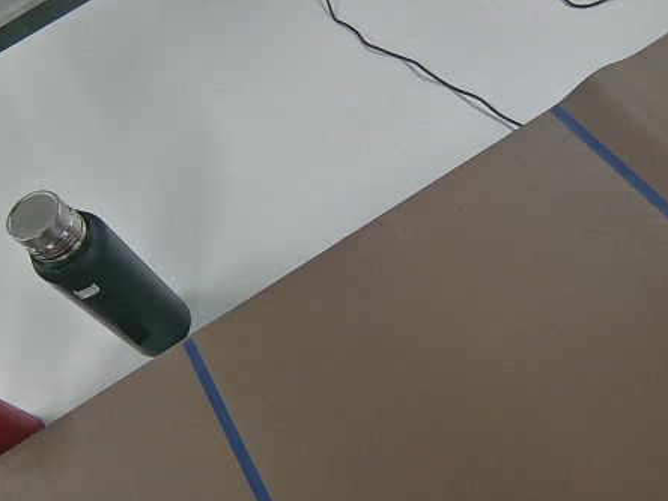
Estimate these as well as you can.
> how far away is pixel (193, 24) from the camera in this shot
~100.6 cm
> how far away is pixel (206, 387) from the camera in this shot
~59.7 cm
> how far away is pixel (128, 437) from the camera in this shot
~59.1 cm
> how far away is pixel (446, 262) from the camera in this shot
~59.9 cm
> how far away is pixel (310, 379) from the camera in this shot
~57.6 cm
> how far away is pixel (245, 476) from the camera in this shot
~55.0 cm
